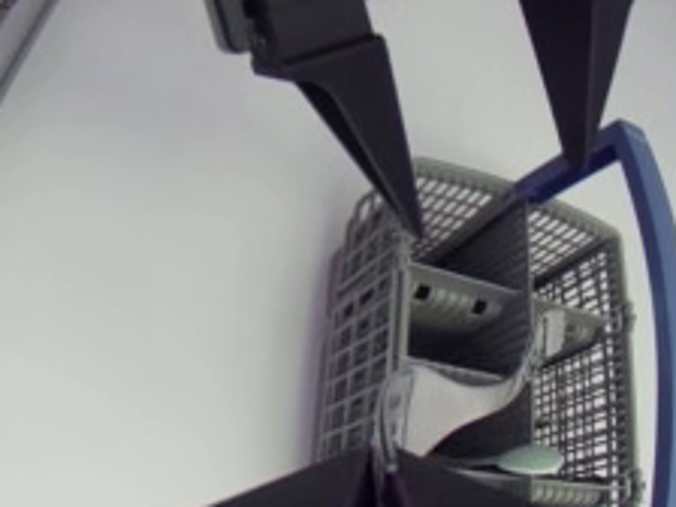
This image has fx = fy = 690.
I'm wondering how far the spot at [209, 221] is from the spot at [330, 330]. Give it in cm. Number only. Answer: 11
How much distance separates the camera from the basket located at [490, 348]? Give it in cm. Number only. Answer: 37
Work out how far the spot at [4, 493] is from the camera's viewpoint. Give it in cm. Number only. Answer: 32
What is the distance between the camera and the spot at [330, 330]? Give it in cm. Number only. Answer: 39
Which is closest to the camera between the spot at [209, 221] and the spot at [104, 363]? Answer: spot at [104, 363]
